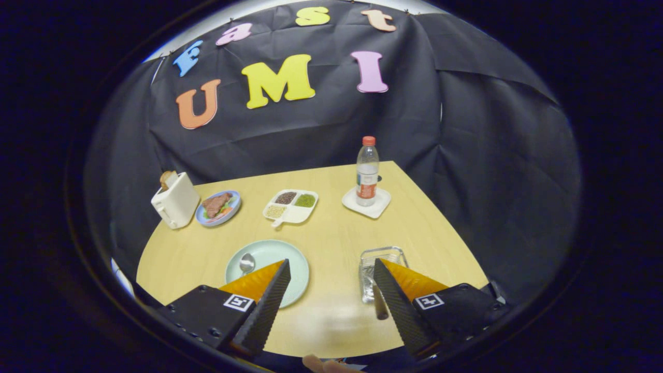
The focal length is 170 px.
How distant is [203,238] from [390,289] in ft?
1.860

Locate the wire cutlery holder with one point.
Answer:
(382, 254)

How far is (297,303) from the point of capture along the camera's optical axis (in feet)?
0.806

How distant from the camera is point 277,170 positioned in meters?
0.891

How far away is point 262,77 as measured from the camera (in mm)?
591

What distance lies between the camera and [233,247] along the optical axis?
375 millimetres

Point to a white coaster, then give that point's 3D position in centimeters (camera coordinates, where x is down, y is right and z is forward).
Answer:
[380, 206], at (5.5, 13.8, 50.2)

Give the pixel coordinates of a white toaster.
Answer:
(175, 206)

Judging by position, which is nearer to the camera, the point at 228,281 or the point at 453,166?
the point at 228,281

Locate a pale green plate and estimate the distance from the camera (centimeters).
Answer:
(282,255), 35.9 centimeters

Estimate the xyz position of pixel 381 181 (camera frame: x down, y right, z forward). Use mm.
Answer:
(-45, 182, 657)

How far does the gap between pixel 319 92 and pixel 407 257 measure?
2.844 ft

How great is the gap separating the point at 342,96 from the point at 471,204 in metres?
0.998

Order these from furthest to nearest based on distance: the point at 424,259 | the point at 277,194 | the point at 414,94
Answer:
the point at 414,94
the point at 277,194
the point at 424,259

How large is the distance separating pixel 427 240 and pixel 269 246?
405 mm

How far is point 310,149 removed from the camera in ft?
2.837

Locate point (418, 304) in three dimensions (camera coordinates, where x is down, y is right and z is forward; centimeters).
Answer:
(6.9, 4.3, 5.9)

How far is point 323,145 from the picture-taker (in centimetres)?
86.6

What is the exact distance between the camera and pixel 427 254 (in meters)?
0.332

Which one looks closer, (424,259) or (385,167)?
(424,259)

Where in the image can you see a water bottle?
(367,174)

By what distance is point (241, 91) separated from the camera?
0.602m

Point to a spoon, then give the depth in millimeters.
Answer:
(247, 262), 325 millimeters
